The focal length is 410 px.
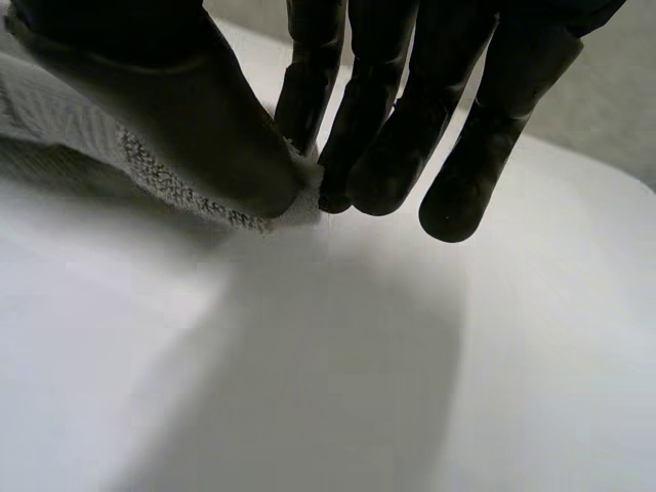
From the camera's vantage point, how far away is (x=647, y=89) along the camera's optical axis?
1.638 ft

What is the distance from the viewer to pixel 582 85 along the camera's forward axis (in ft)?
1.703

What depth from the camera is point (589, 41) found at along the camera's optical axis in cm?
49.5

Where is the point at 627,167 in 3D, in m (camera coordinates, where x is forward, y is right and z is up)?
(0.546, 0.415, 0.103)

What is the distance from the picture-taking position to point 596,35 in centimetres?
49.0

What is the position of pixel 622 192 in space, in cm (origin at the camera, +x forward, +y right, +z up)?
(48.1, 35.9, 6.1)

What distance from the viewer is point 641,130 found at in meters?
0.522

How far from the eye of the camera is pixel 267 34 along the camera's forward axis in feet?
2.034

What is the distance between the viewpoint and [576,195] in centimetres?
44.1

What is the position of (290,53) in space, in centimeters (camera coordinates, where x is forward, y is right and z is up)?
(58.5, -4.9, 27.5)

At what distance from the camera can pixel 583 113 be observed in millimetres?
533

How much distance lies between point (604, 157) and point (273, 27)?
513 mm

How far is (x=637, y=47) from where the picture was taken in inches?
19.05
